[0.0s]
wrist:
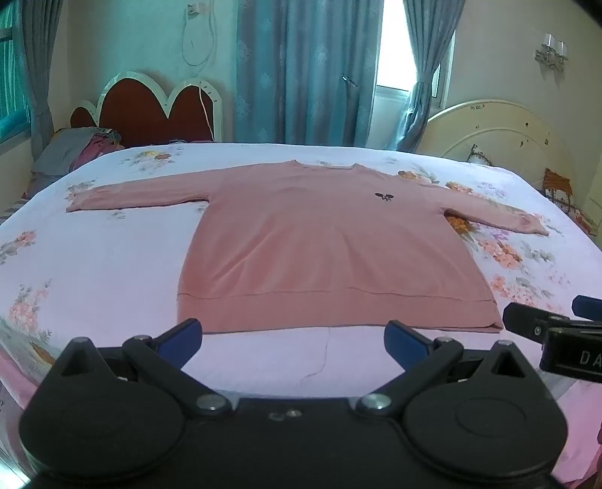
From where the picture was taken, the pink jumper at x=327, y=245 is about 0.424 m away.
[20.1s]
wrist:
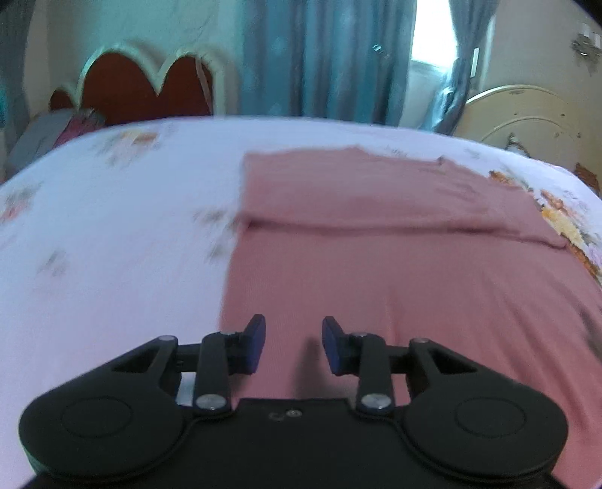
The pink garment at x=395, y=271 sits 0.215 m from the camera.
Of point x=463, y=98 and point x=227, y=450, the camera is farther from point x=463, y=98.
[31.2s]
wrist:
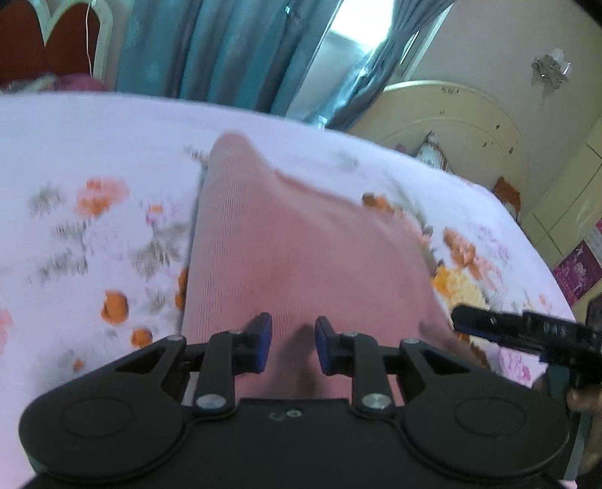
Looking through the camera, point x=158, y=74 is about 0.856 m away.
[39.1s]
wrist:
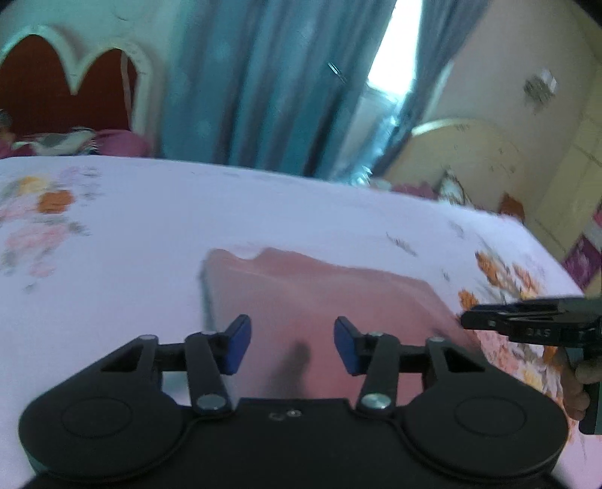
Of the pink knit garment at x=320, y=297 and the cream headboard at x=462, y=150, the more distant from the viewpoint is the cream headboard.
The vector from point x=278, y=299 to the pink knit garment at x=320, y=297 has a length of 0.035 m.
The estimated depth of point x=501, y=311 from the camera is 0.222 m.
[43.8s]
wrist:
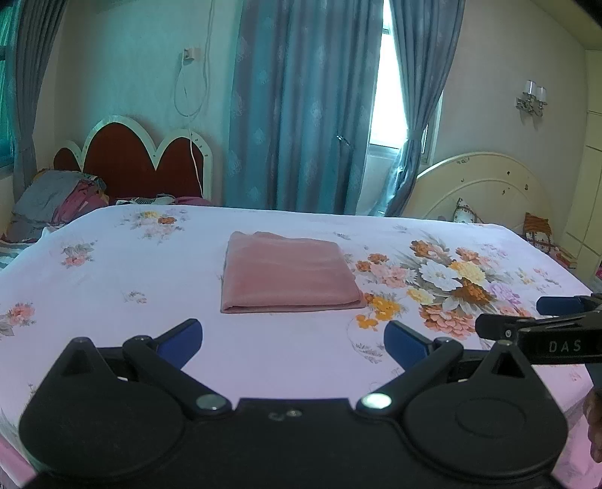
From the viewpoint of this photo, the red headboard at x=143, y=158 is 1.497 m away.
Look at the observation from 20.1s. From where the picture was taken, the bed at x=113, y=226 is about 0.247 m away.
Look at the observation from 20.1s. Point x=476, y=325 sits 0.172 m from the camera.
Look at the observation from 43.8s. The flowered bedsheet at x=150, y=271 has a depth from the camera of 0.428 m.
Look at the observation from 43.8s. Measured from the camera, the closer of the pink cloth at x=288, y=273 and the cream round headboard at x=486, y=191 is the pink cloth.
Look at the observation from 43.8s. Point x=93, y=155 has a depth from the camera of 1.440 m.
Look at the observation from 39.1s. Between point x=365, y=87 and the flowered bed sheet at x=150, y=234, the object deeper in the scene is point x=365, y=87.
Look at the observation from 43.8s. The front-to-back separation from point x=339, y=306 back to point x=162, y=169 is 1.133 m.
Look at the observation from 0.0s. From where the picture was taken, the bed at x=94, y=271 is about 0.345 m away.
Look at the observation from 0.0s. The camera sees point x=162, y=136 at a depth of 1.596 m.
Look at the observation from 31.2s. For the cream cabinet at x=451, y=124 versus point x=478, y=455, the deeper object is the cream cabinet at x=451, y=124.
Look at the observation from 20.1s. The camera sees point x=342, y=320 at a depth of 0.177 m.
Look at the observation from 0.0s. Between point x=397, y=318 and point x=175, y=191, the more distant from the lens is point x=175, y=191.
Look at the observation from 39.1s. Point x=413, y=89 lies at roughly 1.093 m from the camera.
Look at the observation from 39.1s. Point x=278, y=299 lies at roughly 0.203 m from the camera.
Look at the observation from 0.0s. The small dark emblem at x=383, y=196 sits 0.594 m from the camera.
